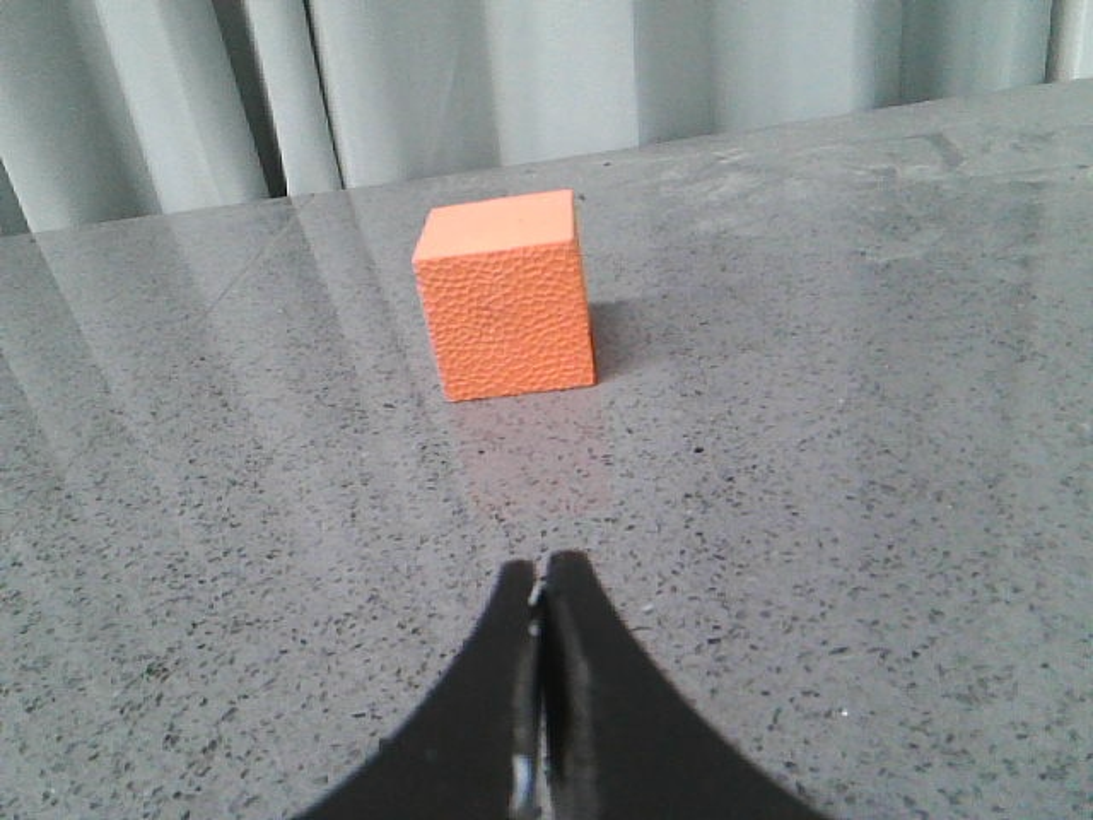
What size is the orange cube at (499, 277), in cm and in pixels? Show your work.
Physical span ≈ 8.1 cm
Edges: (489, 200), (516, 395)
Span in pixels = √((516 − 489)² + (395 − 200)²) = 197 px
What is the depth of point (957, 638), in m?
0.193
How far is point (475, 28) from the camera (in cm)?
60.3
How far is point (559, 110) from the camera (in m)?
0.630
